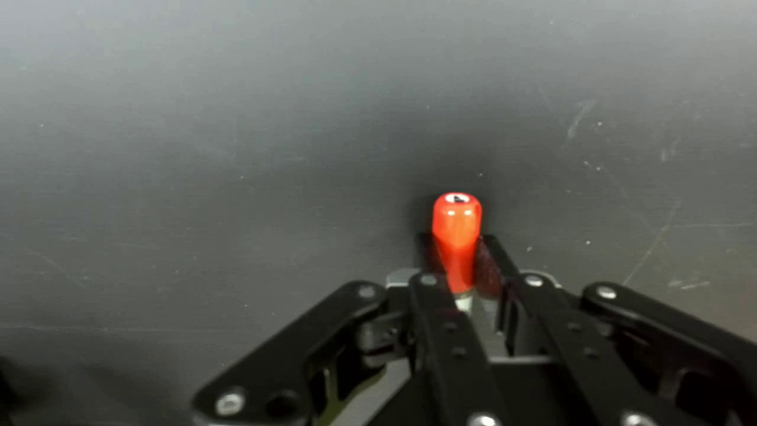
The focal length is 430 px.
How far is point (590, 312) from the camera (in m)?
0.12
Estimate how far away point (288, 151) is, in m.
0.17
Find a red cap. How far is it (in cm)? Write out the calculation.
Location: (456, 225)
Edge pixels: (434, 240), (476, 244)
Size in the image = √((476 − 434)² + (244 − 240)²) = 42 px
Actual size ≈ 1.6 cm
Distance from the camera = focal length × actual size / size in the image = 430 × 1.6 / 42 = 16.4 cm
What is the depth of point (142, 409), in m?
0.22
